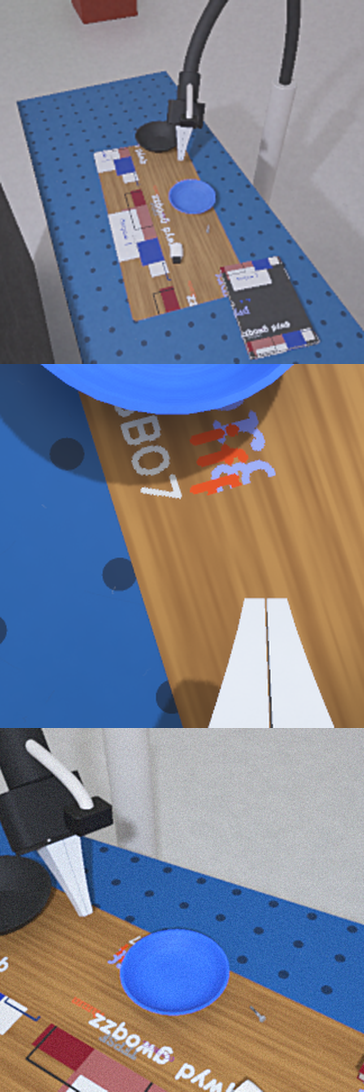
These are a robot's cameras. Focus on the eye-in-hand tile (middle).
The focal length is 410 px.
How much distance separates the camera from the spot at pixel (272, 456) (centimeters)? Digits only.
16
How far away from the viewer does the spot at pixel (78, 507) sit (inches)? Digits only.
7
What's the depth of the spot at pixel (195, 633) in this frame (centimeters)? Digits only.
16
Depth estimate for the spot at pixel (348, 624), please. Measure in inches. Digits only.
6
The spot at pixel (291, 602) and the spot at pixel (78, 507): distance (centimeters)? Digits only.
9
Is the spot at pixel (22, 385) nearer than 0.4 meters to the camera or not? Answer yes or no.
yes
